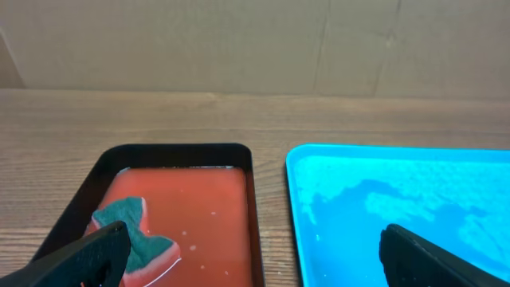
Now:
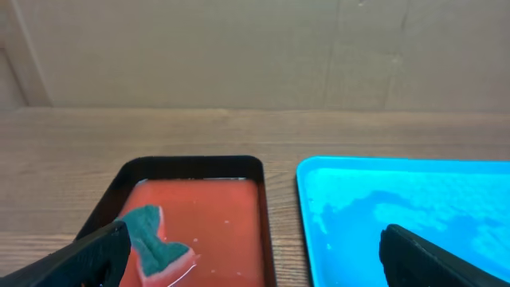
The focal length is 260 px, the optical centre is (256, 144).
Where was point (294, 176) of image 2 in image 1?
[283, 164]
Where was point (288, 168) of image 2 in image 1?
[277, 156]
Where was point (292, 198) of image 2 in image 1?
[280, 188]
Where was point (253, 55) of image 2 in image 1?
[241, 35]
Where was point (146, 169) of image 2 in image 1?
[128, 157]
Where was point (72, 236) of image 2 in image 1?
[47, 229]
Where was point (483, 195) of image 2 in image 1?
[470, 184]
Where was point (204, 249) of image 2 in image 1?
[189, 243]
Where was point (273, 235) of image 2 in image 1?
[261, 226]
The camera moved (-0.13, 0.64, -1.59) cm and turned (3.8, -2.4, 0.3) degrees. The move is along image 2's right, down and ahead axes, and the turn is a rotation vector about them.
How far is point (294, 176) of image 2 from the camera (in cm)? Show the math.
Same point in image 1: (283, 164)
Lens distortion: small
Corrected for the turn = (283, 164) rotated by (-3.8, 2.4, -0.3) degrees = (294, 181)
Shift in y = 181 - 176 = 5 px, too small to triangulate
Estimated depth ≈ 39.5 cm
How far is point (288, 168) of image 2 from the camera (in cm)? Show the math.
Same point in image 1: (277, 156)
Lens distortion: small
Corrected for the turn = (277, 156) rotated by (-3.8, 2.4, -0.3) degrees = (288, 173)
Shift in y = 173 - 168 = 5 px, too small to triangulate
Estimated depth ≈ 41.3 cm
